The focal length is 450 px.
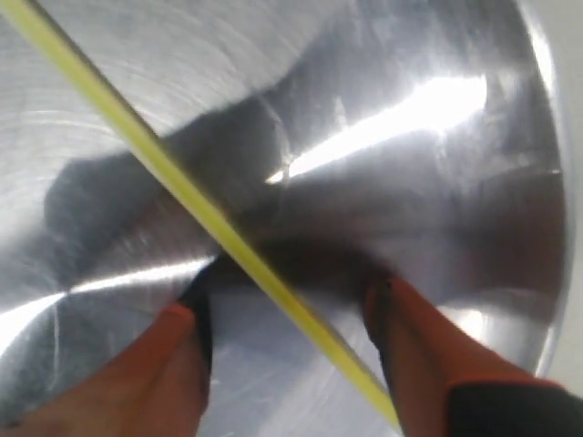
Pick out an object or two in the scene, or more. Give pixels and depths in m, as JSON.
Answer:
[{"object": "stick", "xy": [164, 164], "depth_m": 0.110}, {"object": "plate", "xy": [438, 137], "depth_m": 0.113}]

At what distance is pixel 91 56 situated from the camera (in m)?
0.102

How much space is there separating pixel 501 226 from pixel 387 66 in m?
0.052

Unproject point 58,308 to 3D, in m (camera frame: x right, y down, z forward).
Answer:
(-0.059, 0.028, 0.116)

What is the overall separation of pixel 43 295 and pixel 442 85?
4.42 inches

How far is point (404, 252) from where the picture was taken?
12.0 cm

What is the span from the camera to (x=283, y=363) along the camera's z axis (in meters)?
0.125

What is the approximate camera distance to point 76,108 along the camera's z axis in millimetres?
105

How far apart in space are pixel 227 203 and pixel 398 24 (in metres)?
0.059

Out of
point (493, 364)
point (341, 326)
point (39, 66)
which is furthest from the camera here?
point (341, 326)

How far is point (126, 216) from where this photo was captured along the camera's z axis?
0.112 meters

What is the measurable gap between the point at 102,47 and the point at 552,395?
10.8 cm

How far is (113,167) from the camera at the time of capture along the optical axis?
109mm

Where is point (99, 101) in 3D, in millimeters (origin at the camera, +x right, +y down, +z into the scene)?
(-44, -23, 105)

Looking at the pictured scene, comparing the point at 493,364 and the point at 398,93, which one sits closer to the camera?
the point at 493,364

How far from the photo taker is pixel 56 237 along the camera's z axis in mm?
112

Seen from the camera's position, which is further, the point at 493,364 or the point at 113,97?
the point at 113,97

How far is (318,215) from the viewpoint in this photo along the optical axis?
0.381 ft
